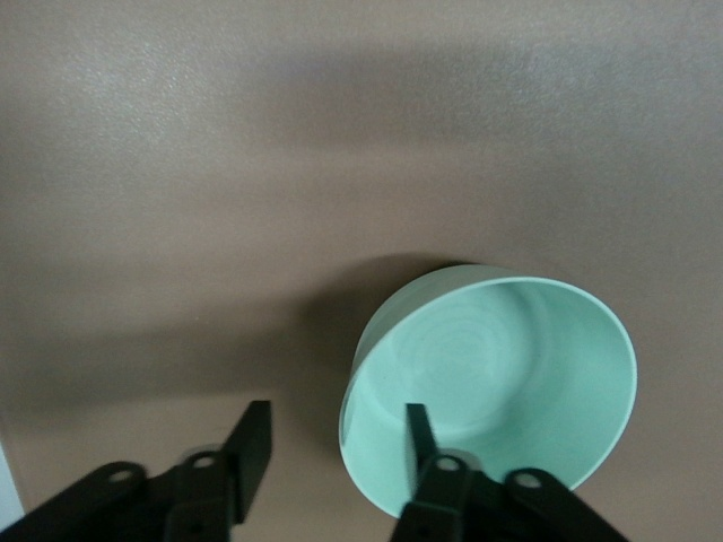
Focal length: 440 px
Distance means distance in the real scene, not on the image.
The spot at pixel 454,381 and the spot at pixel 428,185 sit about 9.6 centimeters from each other.
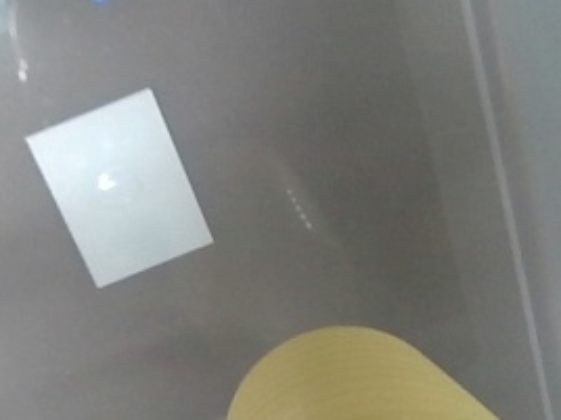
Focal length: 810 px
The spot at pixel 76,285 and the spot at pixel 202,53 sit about 7.3 centimeters from each other.
